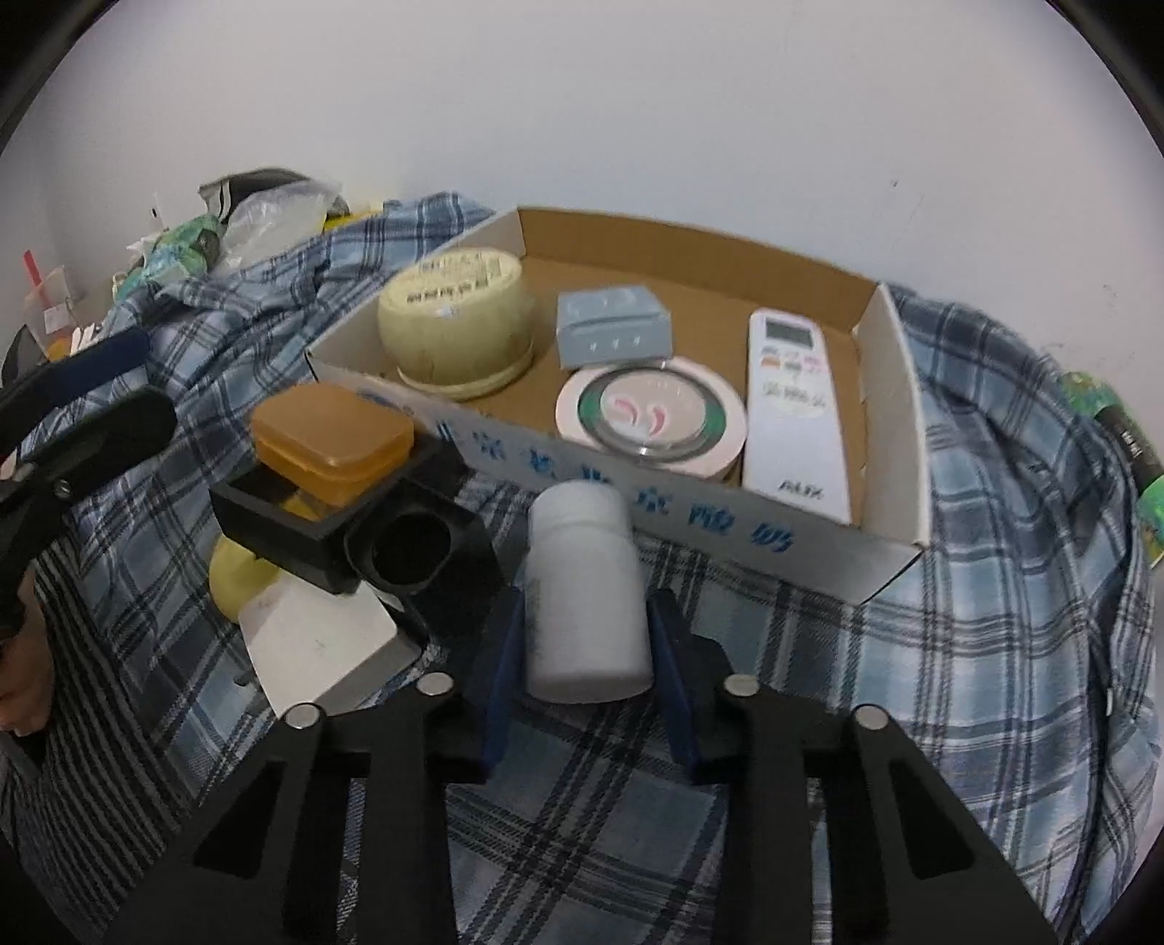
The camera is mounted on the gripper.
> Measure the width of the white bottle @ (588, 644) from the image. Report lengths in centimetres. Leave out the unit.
3.0
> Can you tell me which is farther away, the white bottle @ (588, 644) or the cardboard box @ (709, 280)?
cardboard box
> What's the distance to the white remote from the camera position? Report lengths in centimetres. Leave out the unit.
14.8
